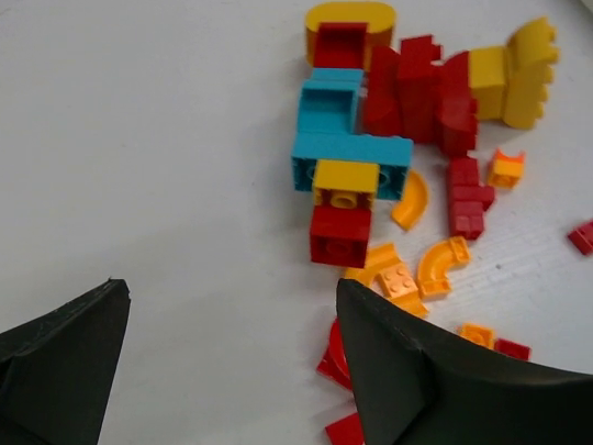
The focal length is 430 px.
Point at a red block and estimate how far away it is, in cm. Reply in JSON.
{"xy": [338, 40], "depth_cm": 27.0}
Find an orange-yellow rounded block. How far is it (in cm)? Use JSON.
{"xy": [378, 14], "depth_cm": 29.2}
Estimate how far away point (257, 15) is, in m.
0.372
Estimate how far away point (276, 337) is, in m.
0.259
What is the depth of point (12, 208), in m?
0.338
